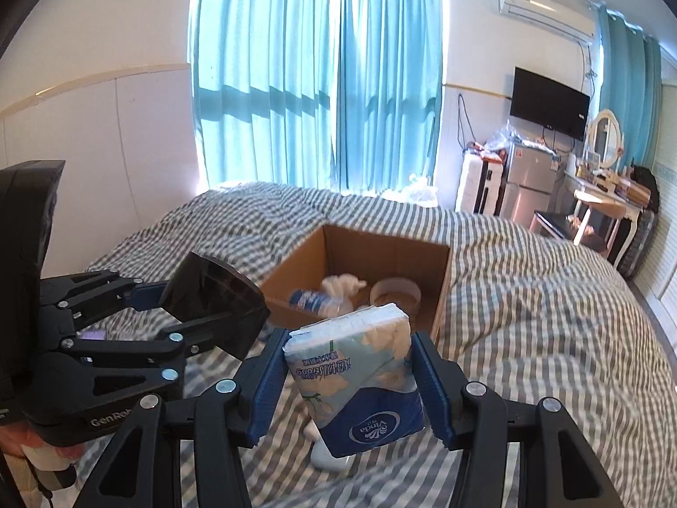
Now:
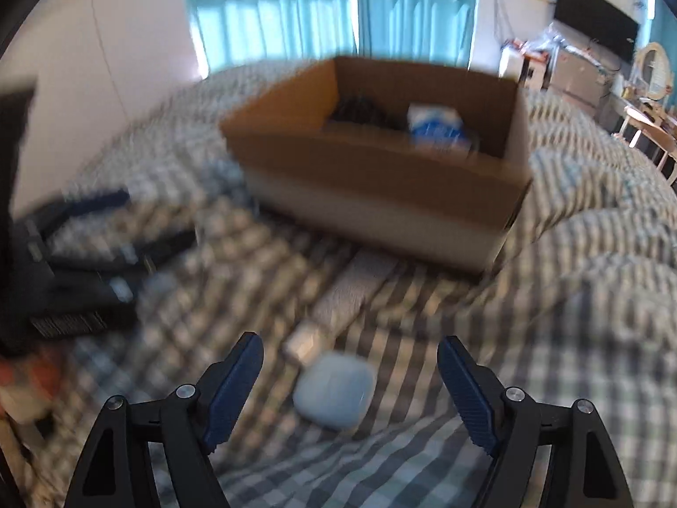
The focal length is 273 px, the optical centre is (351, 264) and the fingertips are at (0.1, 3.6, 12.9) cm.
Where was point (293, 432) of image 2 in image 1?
[311, 476]
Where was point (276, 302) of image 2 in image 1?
[298, 405]
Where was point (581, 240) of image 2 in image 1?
[488, 353]
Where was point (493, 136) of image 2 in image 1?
[429, 299]
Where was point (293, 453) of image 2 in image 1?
[312, 487]
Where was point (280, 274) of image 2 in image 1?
[299, 389]
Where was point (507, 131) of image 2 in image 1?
[439, 294]
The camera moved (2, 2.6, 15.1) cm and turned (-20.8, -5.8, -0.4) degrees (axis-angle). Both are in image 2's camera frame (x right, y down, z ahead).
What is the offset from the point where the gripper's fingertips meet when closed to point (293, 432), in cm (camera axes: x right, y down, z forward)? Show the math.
Same point in image 1: (311, 476)
Lens distortion: too large to triangulate
Estimated depth ≈ 15.1 cm
Right of the camera ≈ -3.8 cm
Down from the camera ≈ 11.0 cm
Offset = (right, down, depth) - fingertips = (-3.8, 11.0, 15.1) - (0.1, 3.6, 12.9) = (-3.9, 7.4, 2.2) cm
Between the fingers? no
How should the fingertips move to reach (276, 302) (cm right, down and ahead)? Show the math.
Same point in image 1: (298, 405)
Lens distortion: too large to triangulate
Estimated depth ≈ 17.9 cm
Right of the camera ≈ -5.1 cm
Down from the camera ≈ 2.6 cm
Offset = (right, down, depth) - fingertips = (-5.1, 2.6, 17.9) - (0.1, 3.6, 12.9) = (-5.2, -1.0, 5.0) cm
Between the fingers? no
